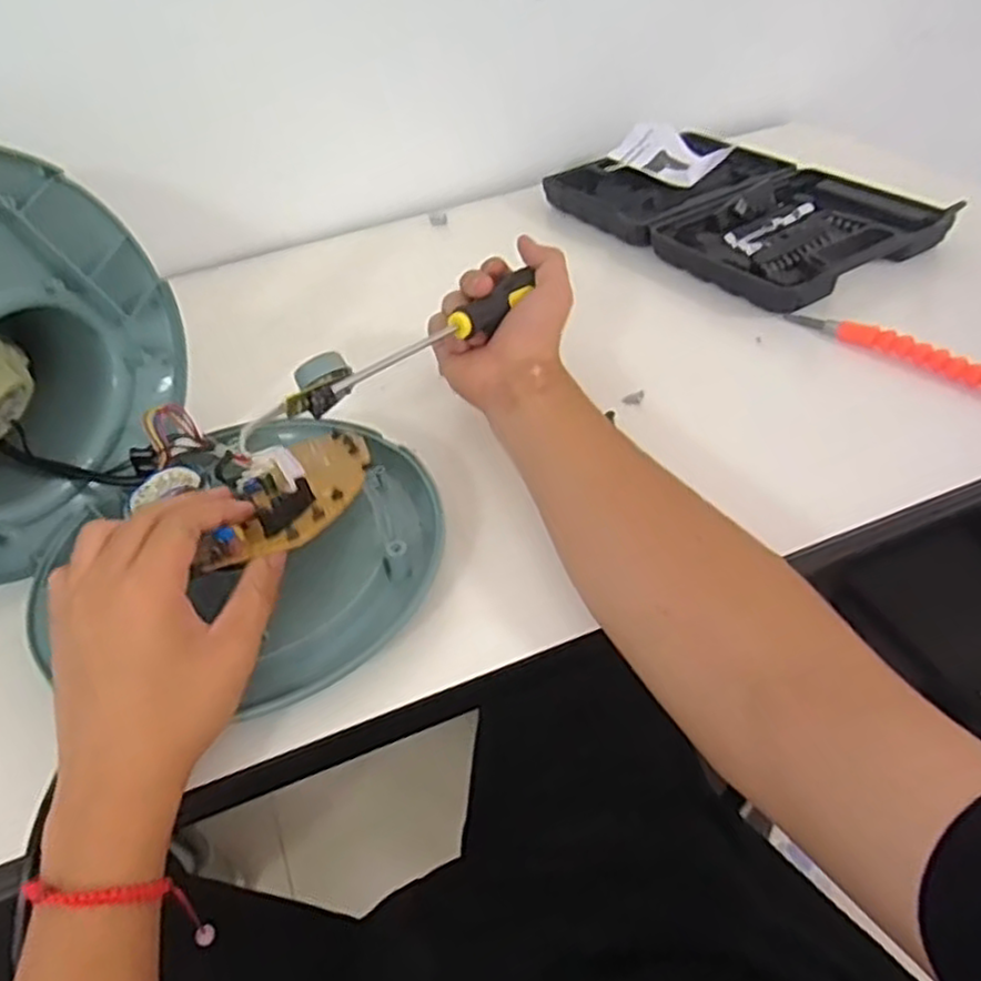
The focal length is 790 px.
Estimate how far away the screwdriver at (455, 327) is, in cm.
52.0
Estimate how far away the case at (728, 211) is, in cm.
77.2
